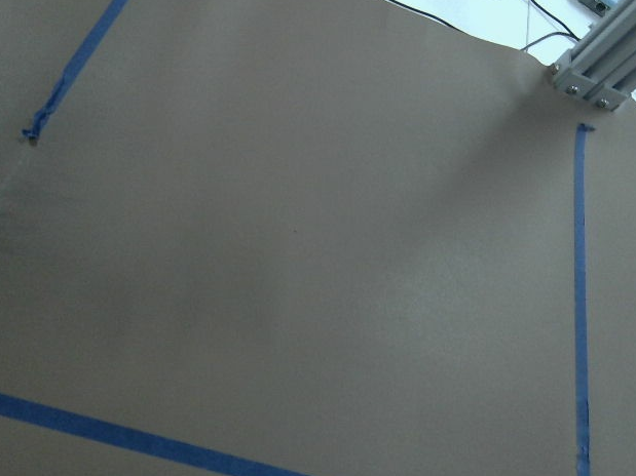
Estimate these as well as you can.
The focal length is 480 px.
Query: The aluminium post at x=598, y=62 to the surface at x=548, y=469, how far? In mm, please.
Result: 331
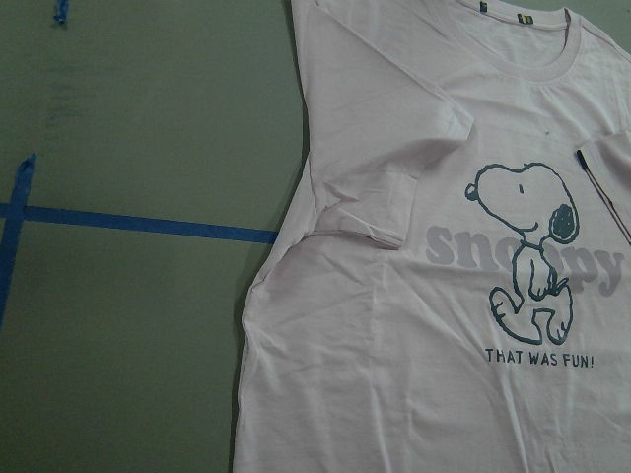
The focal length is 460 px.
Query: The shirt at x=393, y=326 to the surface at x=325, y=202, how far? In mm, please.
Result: 110
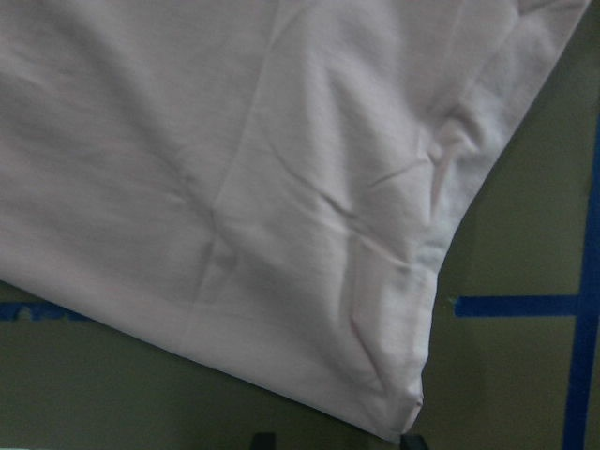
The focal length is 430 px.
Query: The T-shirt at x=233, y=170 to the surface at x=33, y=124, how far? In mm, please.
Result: 91
